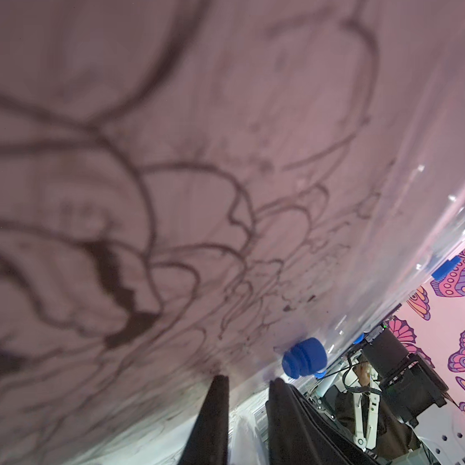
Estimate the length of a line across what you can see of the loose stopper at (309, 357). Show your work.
Physical span ≈ 2.3 cm
Edges: (282, 366), (325, 352)
Apparent span = √((325 − 282)² + (366 − 352)²) = 45 px
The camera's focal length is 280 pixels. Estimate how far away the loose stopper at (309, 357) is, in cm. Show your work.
Distance from the camera = focal length × physical span ÷ apparent span = 280 × 2.3 ÷ 45 = 14.3 cm
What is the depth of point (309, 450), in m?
0.068
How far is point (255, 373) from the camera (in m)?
0.132
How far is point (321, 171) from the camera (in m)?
0.043
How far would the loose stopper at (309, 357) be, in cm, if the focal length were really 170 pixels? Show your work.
Distance from the camera = focal length × physical span ÷ apparent span = 170 × 2.3 ÷ 45 = 8.7 cm
